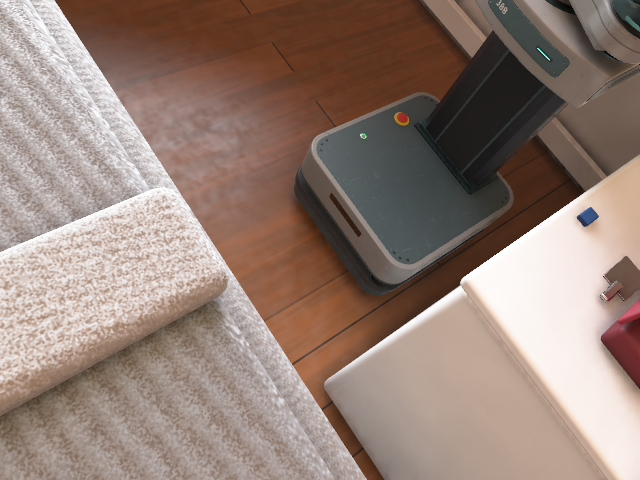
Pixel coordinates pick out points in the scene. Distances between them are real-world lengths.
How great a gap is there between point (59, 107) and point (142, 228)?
248mm

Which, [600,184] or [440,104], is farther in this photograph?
[440,104]

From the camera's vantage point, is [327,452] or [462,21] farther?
[462,21]

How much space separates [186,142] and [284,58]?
0.516 m

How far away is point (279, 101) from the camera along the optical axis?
71.87 inches

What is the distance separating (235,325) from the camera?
75.9 cm

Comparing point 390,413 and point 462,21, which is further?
point 462,21

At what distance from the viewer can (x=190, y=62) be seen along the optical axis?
178.8 centimetres

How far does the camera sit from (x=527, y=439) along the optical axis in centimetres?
84.3

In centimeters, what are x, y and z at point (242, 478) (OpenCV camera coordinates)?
(-9.3, 28.7, 65.3)

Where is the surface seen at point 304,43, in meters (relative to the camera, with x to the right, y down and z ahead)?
(-0.056, -0.715, 1.975)

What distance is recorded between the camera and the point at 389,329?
1.579 metres

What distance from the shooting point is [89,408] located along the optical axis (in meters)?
0.638

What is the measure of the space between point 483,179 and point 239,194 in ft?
2.329

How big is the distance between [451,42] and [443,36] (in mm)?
41

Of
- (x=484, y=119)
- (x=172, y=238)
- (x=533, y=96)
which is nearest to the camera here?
(x=172, y=238)

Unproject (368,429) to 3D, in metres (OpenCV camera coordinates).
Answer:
(0.118, 0.460, 1.319)

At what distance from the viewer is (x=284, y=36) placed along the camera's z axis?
6.435 feet

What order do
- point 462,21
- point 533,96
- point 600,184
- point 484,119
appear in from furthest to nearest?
1. point 462,21
2. point 484,119
3. point 533,96
4. point 600,184

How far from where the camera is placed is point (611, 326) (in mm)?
798

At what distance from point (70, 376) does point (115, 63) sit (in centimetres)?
132.9

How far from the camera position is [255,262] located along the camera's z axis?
1548mm

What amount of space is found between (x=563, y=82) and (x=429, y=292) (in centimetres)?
88.0
